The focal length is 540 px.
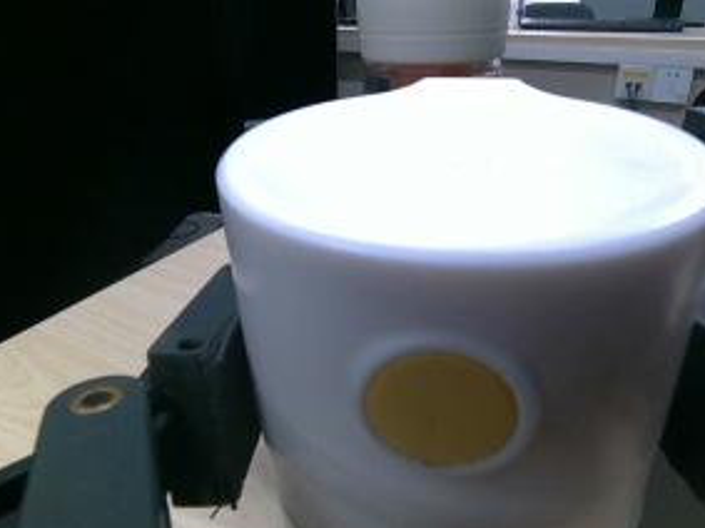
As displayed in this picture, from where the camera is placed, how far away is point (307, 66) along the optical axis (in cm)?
150.9

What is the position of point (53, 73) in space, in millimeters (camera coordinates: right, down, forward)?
(-669, -430, 1262)

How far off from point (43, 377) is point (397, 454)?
42.5 cm

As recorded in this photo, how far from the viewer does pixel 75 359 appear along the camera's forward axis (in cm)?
43.7

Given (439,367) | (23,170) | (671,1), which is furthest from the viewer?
(671,1)

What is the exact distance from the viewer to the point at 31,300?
4.199 ft

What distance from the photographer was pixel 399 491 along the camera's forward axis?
0.067 m

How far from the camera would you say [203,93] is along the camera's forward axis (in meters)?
1.643

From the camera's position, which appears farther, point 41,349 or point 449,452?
point 41,349

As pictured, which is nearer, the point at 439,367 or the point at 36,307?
the point at 439,367

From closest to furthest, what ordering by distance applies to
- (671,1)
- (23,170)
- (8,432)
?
(8,432)
(23,170)
(671,1)

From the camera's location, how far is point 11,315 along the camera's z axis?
1.237 metres

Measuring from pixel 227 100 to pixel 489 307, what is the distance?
1.700 m

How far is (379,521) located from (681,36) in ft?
5.480

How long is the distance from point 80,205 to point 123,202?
144 millimetres

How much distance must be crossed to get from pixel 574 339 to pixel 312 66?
5.107ft

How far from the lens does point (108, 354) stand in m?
0.442

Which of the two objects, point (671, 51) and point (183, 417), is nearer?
point (183, 417)

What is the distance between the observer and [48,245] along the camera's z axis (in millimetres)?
1309

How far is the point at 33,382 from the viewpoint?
41.2cm

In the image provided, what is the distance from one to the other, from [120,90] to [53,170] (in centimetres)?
30.2

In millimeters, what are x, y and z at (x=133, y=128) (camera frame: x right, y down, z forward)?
(-593, -371, 1518)

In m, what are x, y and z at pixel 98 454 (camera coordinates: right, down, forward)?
(-0.027, 0.021, 0.061)
